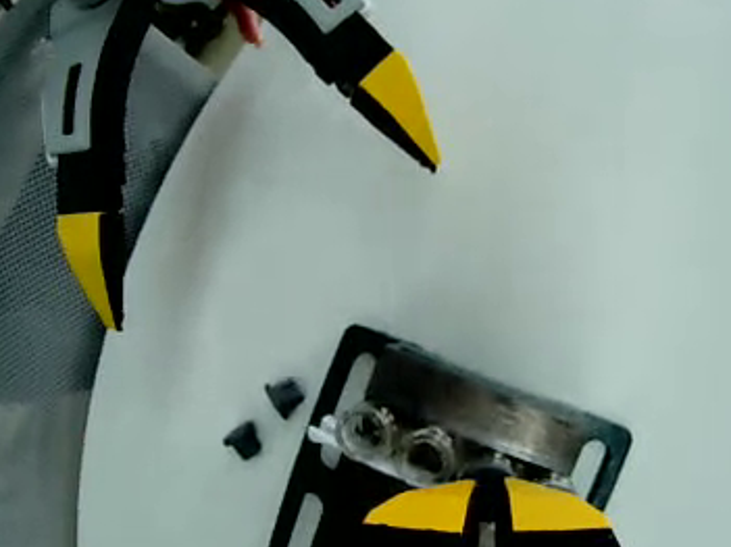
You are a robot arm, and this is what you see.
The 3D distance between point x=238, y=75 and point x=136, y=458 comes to 0.25 meters.
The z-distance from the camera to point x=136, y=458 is 0.23 meters.
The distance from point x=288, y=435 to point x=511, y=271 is 0.13 meters.
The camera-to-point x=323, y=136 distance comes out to 0.24 meters.
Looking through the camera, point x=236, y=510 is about 0.21 meters away.
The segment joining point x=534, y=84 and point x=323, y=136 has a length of 0.12 meters.
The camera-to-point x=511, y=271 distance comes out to 0.20 meters.
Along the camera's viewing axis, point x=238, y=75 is 0.27 meters out.
